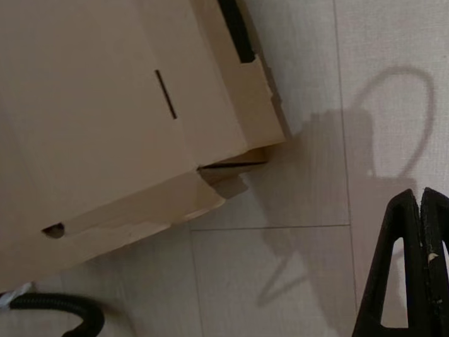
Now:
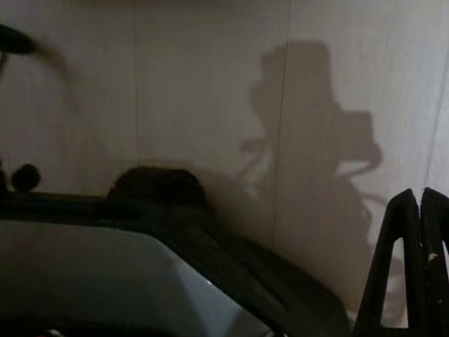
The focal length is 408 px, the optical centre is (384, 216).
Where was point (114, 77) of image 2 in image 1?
[180, 327]
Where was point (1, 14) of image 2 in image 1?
[75, 286]
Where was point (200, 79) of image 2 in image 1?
[267, 316]
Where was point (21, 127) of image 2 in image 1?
out of view
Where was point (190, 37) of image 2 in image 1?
[251, 276]
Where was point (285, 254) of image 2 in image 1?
out of view
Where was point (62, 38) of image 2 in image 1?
[128, 297]
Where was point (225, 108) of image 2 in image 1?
out of view
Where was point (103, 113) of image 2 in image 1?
out of view
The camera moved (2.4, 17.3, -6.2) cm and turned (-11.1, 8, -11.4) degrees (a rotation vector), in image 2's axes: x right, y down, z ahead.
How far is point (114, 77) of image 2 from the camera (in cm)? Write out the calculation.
In image 1: (180, 327)
Lens distortion: small
Without the rotation = (180, 327) rotated by (11.1, -8, 11.4) degrees = (98, 201)
Shift in y = 201 - 77 = 124 px
Pixels from centre = 201 - 216 = -15 px
Depth = (focal length · move down - pixels from centre · move ahead) / shift = (408 · 17.3 - (-15) · (-6.2)) / 124 = (7058.4 - 93) / 124 = 6965.4 / 124 = 56.2 cm
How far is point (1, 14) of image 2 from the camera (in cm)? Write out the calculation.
In image 1: (75, 286)
Lens distortion: small
Without the rotation = (75, 286) rotated by (11.1, -8, 11.4) degrees = (-27, 134)
Shift in y = 134 - 14 = 120 px
Pixels from centre = 134 - 216 = -82 px
Depth = (focal length · move down - pixels from centre · move ahead) / shift = (408 · 17.3 - (-82) · (-6.2)) / 120 = (7058.4 - 508.4) / 120 = 6550 / 120 = 54.6 cm
